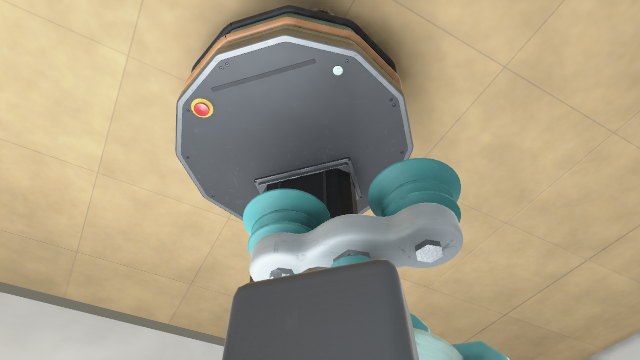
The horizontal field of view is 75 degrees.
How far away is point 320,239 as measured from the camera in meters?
0.131

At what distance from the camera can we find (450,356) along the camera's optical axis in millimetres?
92

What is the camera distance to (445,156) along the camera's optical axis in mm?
1328

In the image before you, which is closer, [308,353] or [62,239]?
[308,353]

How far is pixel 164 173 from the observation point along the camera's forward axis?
53.67 inches

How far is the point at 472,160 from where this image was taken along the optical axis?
1.340 m

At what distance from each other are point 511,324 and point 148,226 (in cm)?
168.2

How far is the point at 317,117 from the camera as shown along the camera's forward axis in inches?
36.71

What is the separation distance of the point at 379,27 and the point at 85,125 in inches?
35.18

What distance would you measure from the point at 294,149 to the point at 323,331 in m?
0.929

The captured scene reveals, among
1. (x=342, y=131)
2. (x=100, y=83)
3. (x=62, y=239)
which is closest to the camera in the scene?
(x=342, y=131)

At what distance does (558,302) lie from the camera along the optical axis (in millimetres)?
1869

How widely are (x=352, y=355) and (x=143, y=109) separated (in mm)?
1275

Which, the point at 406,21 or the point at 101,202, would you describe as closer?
the point at 406,21

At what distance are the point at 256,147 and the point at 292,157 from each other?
8.9 cm

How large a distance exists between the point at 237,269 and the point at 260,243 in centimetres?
162.3

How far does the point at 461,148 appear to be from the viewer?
1.308m

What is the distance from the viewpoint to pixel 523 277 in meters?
1.746

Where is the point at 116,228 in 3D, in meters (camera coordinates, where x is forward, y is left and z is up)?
(1.531, 0.744, -0.177)

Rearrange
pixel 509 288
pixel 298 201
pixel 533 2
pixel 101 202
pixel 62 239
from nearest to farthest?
pixel 298 201, pixel 533 2, pixel 101 202, pixel 62 239, pixel 509 288

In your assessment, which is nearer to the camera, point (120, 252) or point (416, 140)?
point (416, 140)

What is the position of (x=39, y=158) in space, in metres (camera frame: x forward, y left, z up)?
(1.319, 0.884, 0.068)

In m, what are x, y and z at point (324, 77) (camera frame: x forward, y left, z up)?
(0.870, -0.009, 0.213)
